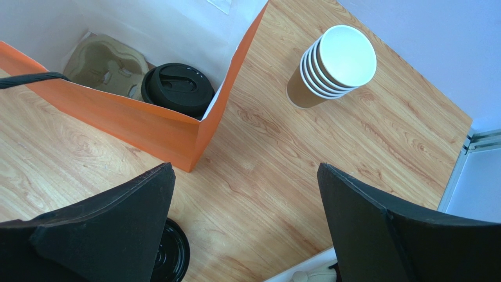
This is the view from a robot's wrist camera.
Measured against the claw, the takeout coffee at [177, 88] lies left.
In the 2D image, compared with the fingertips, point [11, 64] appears higher.
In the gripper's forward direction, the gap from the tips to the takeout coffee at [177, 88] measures 14.8 centimetres.
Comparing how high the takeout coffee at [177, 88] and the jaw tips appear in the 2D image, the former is higher.
